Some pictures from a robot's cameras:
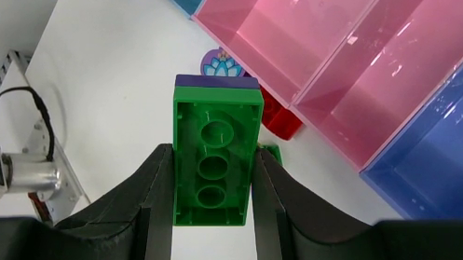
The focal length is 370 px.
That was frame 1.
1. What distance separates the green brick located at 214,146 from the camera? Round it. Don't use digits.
Thirteen centimetres.
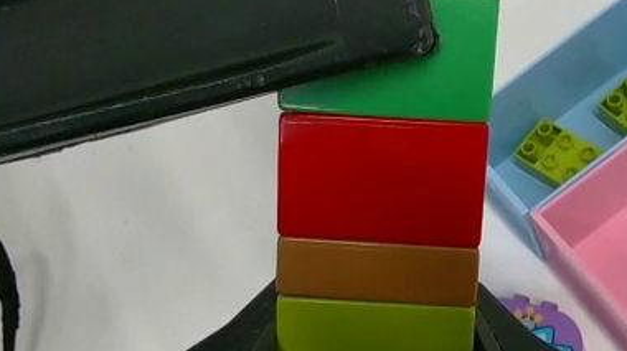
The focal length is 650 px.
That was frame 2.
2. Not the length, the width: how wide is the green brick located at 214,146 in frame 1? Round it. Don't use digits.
Three centimetres.
